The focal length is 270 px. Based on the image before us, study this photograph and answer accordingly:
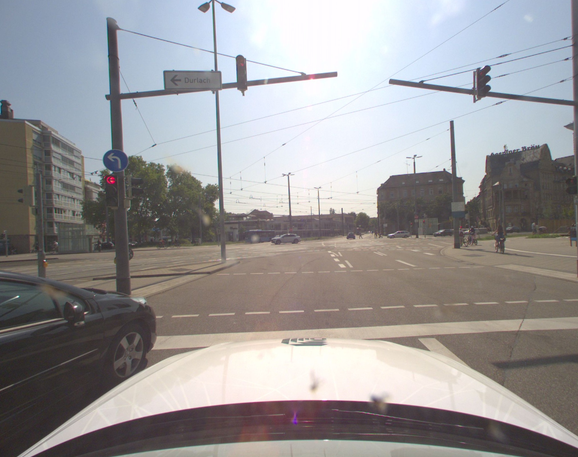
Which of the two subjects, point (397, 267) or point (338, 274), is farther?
point (397, 267)

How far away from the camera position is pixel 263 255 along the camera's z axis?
20376 mm

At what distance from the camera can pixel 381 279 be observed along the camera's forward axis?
9.11 meters

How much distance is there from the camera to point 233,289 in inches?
314

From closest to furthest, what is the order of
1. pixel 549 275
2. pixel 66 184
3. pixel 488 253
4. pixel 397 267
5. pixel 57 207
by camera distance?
pixel 549 275 → pixel 397 267 → pixel 488 253 → pixel 57 207 → pixel 66 184

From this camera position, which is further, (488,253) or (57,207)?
(57,207)

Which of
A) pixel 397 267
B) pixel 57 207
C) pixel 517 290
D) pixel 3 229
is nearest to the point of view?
pixel 517 290

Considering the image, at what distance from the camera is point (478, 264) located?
12812 millimetres

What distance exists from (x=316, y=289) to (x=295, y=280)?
189 cm

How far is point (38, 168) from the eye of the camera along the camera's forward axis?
2100 inches

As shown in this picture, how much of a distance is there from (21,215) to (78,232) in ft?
58.0

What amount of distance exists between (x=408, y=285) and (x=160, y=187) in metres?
59.2

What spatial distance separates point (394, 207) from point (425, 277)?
239 ft

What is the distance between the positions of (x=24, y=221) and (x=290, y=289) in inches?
2432

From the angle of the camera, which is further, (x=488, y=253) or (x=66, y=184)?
(x=66, y=184)

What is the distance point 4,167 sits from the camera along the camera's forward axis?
161 ft

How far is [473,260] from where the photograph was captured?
1412cm

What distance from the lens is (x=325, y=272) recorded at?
1122cm

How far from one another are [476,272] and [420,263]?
3.45 metres

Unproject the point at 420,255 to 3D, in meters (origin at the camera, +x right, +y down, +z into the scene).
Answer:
(8.61, 1.76, 17.55)

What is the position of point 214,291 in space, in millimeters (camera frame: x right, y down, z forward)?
(-2065, 1734, 7773)

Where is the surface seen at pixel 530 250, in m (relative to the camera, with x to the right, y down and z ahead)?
(14.92, 1.31, 16.29)

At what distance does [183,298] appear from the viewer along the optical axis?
273 inches
